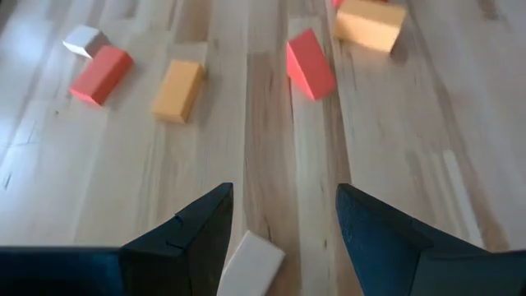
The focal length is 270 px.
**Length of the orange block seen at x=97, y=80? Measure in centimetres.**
It's 6.3 centimetres long.

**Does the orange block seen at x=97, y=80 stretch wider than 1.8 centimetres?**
yes

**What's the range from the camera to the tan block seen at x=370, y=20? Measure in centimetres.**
The tan block seen at x=370, y=20 sits about 24.7 centimetres away.

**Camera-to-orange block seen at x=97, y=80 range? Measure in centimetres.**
25.8 centimetres, roughly.

